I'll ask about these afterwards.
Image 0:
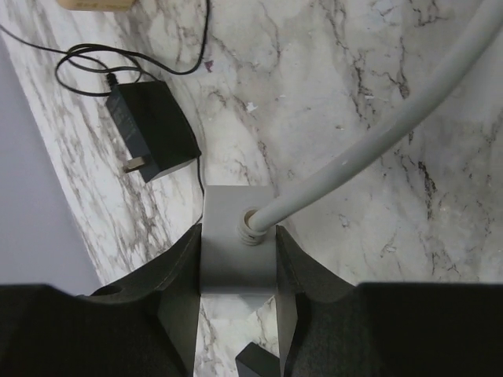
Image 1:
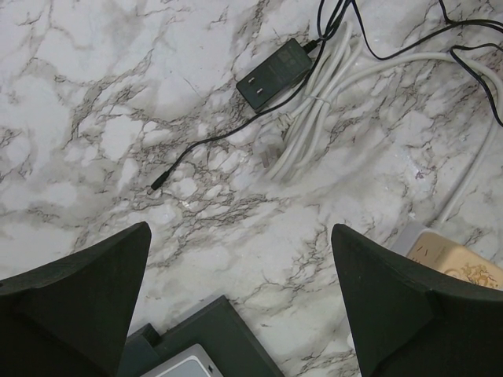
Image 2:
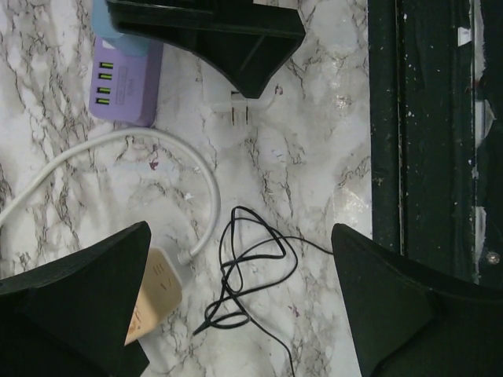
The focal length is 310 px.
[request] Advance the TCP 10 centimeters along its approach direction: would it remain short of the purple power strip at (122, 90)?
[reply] Yes.
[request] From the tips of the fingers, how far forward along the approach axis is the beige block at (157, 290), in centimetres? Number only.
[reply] 1.1
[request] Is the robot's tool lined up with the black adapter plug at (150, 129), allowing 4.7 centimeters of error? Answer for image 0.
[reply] No.
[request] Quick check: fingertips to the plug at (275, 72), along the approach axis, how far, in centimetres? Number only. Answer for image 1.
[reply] 20.1
